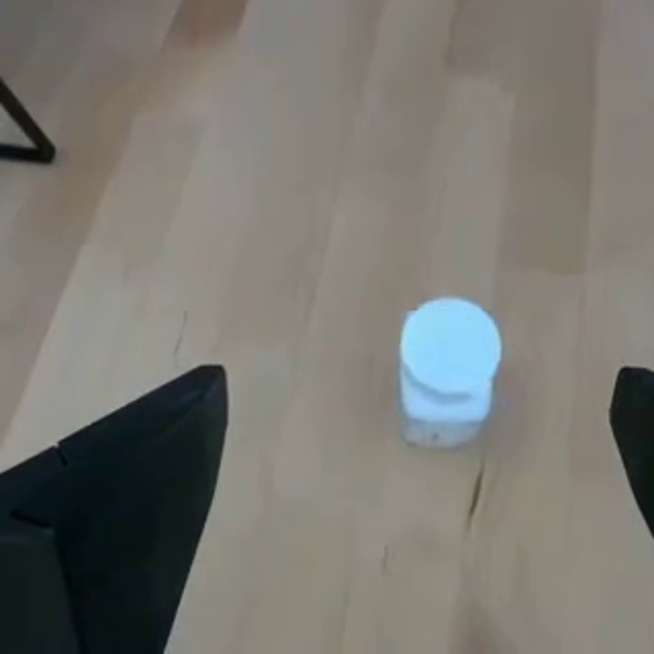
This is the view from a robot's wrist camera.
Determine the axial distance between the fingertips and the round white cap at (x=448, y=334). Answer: around 14.2 cm
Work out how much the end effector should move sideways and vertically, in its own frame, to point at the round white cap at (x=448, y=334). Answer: right: 2.5 cm, then down: 4.9 cm
